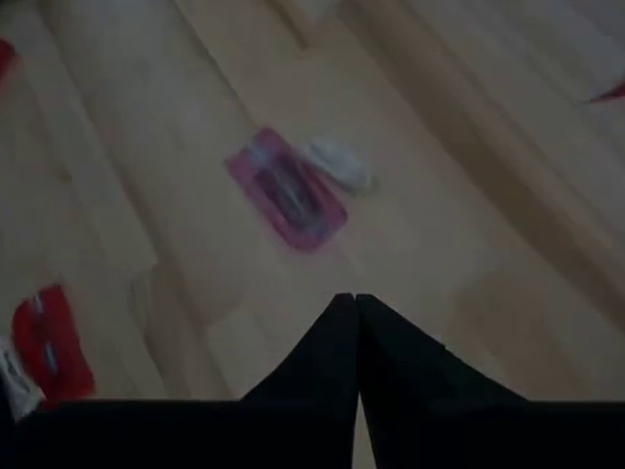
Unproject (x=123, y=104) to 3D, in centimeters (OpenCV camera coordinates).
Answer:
(-18.8, -12.9, 43.3)

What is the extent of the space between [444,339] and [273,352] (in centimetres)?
12.9

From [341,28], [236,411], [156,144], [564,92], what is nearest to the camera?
[236,411]

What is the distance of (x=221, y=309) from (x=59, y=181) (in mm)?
226

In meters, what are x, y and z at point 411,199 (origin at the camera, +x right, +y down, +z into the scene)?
(0.076, -0.027, 0.334)

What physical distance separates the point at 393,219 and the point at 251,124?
0.505 ft

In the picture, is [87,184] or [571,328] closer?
[571,328]

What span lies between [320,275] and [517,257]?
14.4 cm

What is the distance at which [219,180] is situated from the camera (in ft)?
1.258

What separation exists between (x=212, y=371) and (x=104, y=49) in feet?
1.147

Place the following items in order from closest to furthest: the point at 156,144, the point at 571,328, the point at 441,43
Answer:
the point at 571,328, the point at 441,43, the point at 156,144

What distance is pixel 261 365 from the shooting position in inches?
13.33

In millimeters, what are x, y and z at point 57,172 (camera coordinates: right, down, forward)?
(-257, -62, 438)

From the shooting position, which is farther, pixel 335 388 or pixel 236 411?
pixel 335 388

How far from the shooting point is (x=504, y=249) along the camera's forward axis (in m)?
0.308

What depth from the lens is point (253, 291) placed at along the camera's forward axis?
0.354 metres

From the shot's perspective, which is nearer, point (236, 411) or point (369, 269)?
point (236, 411)

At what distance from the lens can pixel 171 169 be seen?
40.0cm

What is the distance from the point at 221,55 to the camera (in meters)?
0.412

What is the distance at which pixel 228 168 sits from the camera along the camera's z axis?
38.2 centimetres

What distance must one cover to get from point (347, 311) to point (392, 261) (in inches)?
9.49

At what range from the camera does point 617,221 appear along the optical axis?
291 mm

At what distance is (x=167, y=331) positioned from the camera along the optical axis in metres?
0.368
